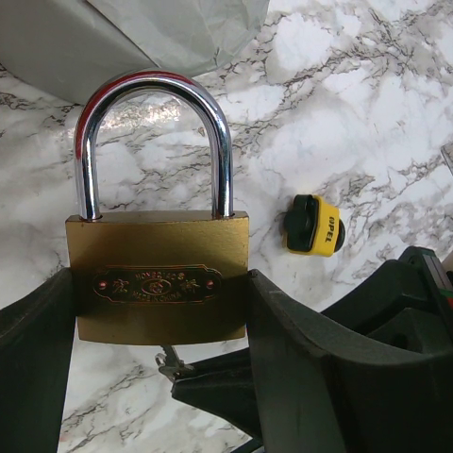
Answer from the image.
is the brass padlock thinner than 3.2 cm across no
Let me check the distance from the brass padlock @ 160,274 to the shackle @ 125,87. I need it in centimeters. 6.6 cm
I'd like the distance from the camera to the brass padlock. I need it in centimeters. 13.4 cm
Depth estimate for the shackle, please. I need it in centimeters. 12.4 cm
